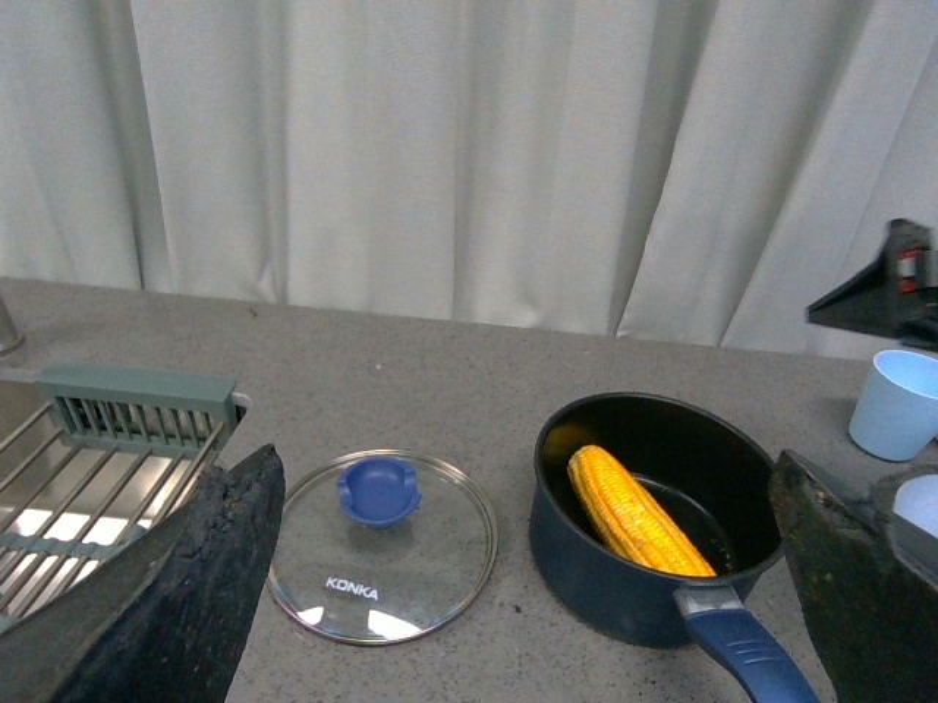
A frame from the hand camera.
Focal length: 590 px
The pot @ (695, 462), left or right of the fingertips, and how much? 0.169 metres right, roughly.
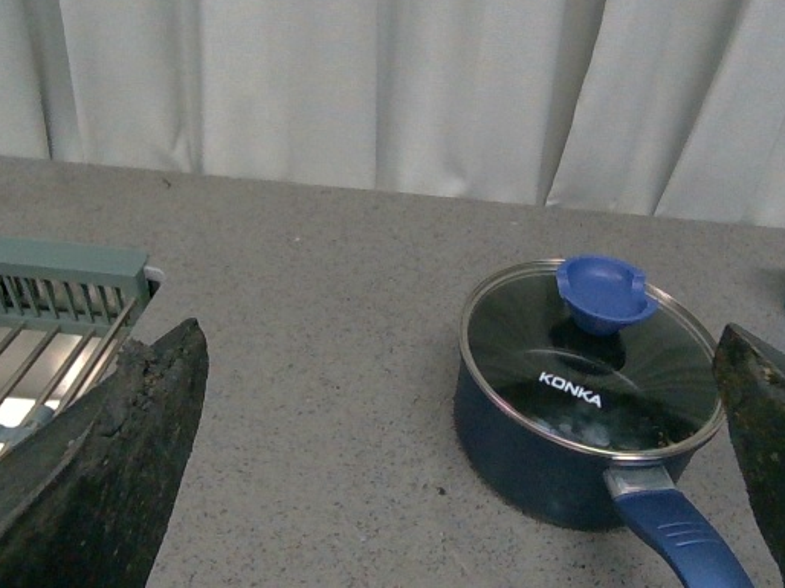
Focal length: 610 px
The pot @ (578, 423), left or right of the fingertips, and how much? 0.089 metres right, roughly.
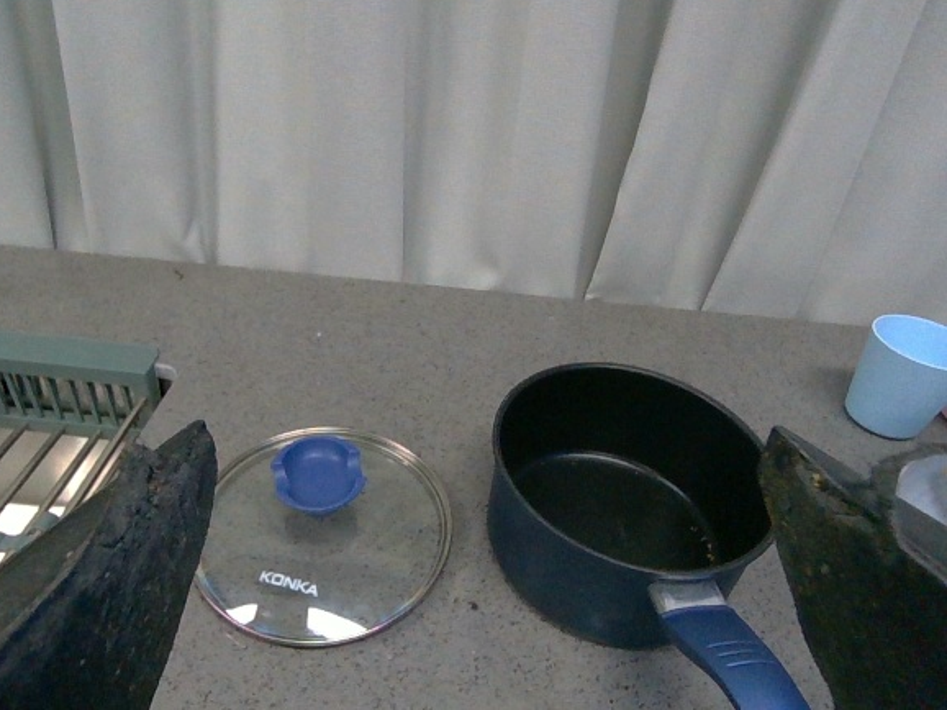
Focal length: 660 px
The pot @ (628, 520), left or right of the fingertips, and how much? 0.131 metres right, roughly.
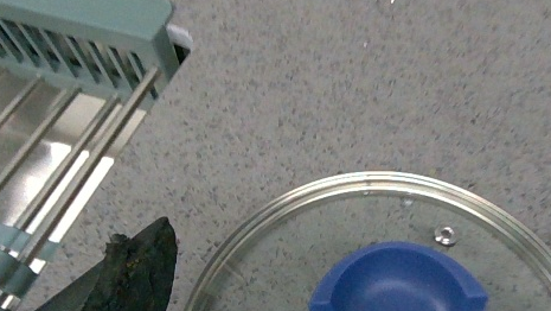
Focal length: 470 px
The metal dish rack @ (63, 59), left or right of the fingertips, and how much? 0.203 metres left, roughly.
